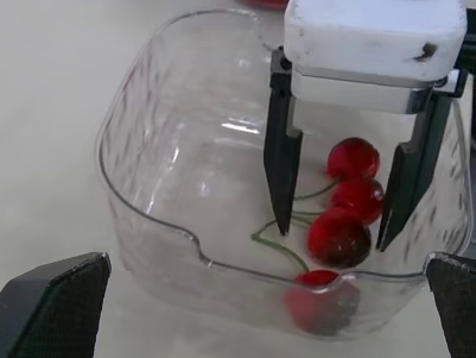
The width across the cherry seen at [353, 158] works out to 2.9 cm.
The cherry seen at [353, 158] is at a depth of 27.1 cm.
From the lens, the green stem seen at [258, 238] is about 26.0 cm away.
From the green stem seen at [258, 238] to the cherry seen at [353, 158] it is 7.3 cm.
